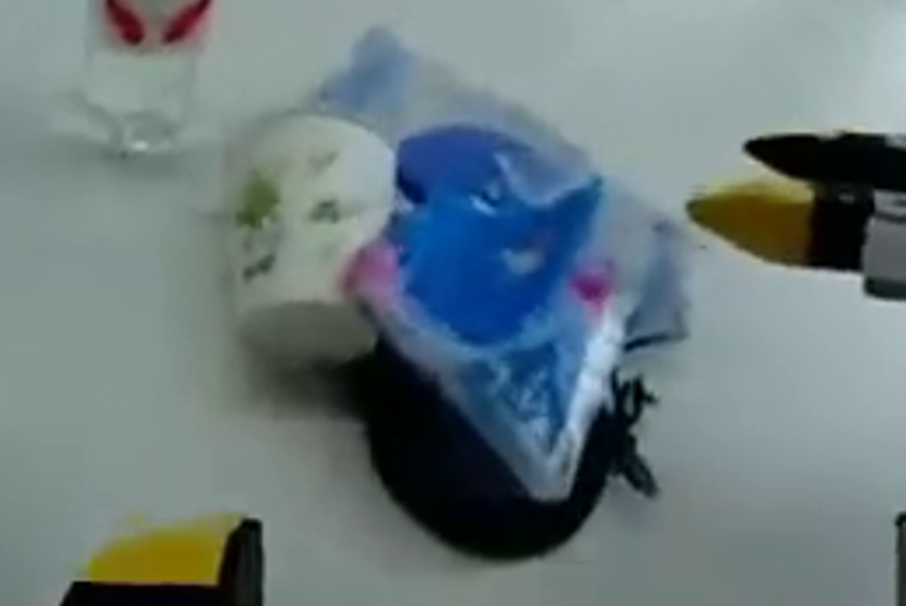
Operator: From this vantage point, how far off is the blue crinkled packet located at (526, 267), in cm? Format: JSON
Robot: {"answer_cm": 30.2}
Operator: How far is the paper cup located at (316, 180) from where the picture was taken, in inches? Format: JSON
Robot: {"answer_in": 10.2}
